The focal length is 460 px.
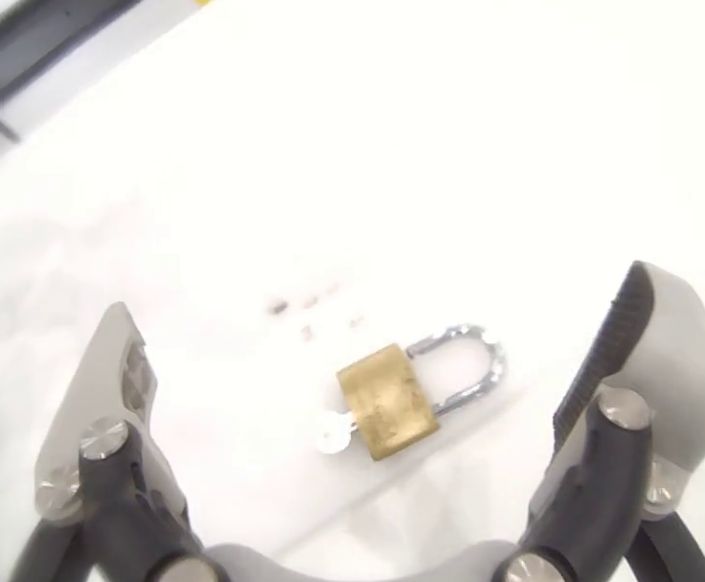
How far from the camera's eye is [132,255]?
0.314 metres

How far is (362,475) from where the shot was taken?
0.215 meters

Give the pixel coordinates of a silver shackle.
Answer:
[478,363]

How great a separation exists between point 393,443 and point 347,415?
1.25 inches

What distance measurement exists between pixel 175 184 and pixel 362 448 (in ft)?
0.750

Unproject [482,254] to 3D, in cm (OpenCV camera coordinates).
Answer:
(6.9, -2.0, 24.4)

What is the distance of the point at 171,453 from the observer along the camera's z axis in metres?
0.247

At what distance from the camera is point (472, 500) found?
0.198 m

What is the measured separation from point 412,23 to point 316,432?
0.297 m

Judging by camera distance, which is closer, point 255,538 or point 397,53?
point 255,538

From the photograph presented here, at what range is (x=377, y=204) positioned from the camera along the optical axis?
0.909 feet

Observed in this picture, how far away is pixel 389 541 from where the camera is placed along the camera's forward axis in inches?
7.94

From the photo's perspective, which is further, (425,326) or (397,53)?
(397,53)

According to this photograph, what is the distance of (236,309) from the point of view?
0.895 ft

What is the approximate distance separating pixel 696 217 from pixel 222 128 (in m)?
0.309

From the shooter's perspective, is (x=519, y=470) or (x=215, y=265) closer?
(x=519, y=470)

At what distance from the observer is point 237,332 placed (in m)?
0.266

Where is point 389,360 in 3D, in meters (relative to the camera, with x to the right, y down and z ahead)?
(0.017, 0.033, 0.220)
